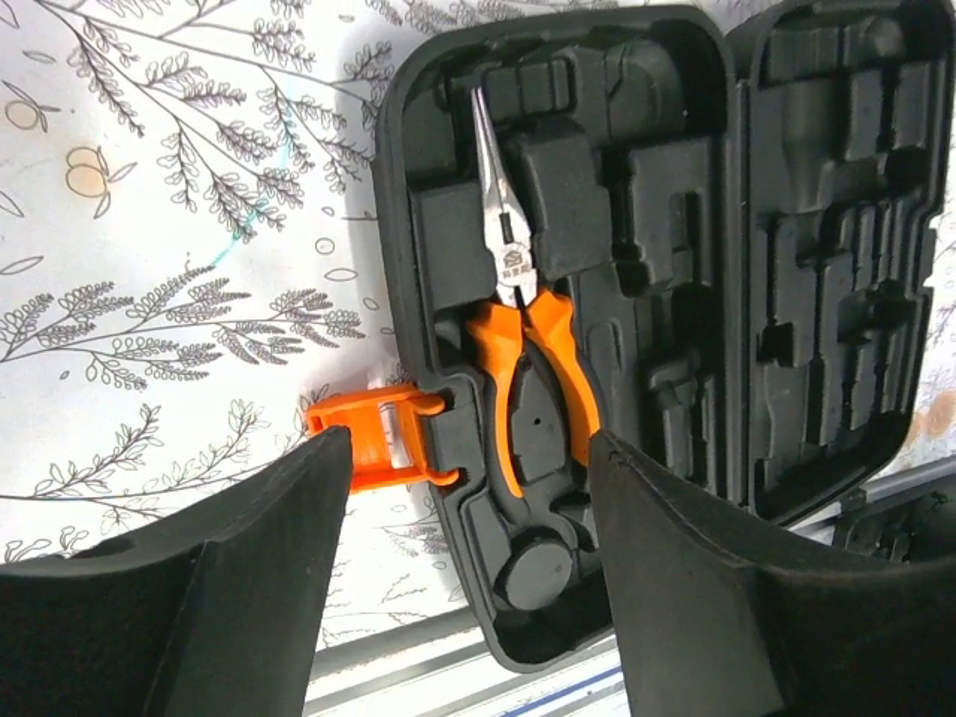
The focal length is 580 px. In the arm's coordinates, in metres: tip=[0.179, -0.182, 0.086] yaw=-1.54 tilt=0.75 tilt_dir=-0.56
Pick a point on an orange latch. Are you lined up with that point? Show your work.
Orange latch: pixel (356, 411)
Where the gripper would land if lowered straight down: (373, 365)
Error right in the picture ≈ -0.009 m
Error up in the picture ≈ -0.014 m
Picture right, in the arm's axes = (cos(yaw), sin(yaw)) = (cos(-1.54), sin(-1.54)) = (0.031, -1.000)
Picture up, in the arm's axes = (-sin(yaw), cos(yaw)) = (1.000, 0.031)
Move = error right * picture right + error up * picture up = -0.009 * (0.031, -1.000) + (-0.014) * (1.000, 0.031) = (-0.014, 0.009) m
Target = tip + move = (0.179, -0.182) + (-0.014, 0.009) = (0.165, -0.173) m
Distance to move = sqrt((-0.014)^2 + 0.009^2) = 0.017 m
Lined up (within 0.02 m)? 0.017 < 0.02, so yes
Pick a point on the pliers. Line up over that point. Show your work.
Pliers: pixel (529, 309)
Where the gripper would land if lowered straight down: (373, 365)
Error right in the picture ≈ 0.053 m
Error up in the picture ≈ 0.020 m
Picture right, in the arm's axes = (cos(yaw), sin(yaw)) = (cos(-1.54), sin(-1.54)) = (0.031, -1.000)
Picture up, in the arm's axes = (-sin(yaw), cos(yaw)) = (1.000, 0.031)
Move = error right * picture right + error up * picture up = 0.053 * (0.031, -1.000) + 0.020 * (1.000, 0.031) = (0.022, -0.052) m
Target = tip + move = (0.179, -0.182) + (0.022, -0.052) = (0.201, -0.234) m
Distance to move = sqrt(0.022^2 + (-0.052)^2) = 0.056 m
Lined up already (within 0.02 m)? 0.056 >= 0.02, so no
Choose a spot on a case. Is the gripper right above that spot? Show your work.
Case: pixel (732, 194)
Where the gripper would land if lowered straight down: (373, 365)
Error right in the picture ≈ 0.141 m
Error up in the picture ≈ 0.062 m
Picture right, in the arm's axes = (cos(yaw), sin(yaw)) = (cos(-1.54), sin(-1.54)) = (0.031, -1.000)
Picture up, in the arm's axes = (-sin(yaw), cos(yaw)) = (1.000, 0.031)
Move = error right * picture right + error up * picture up = 0.141 * (0.031, -1.000) + 0.062 * (1.000, 0.031) = (0.066, -0.139) m
Target = tip + move = (0.179, -0.182) + (0.066, -0.139) = (0.245, -0.321) m
Distance to move = sqrt(0.066^2 + (-0.139)^2) = 0.154 m
Lined up (within 0.02 m)? 0.154 >= 0.02, so no
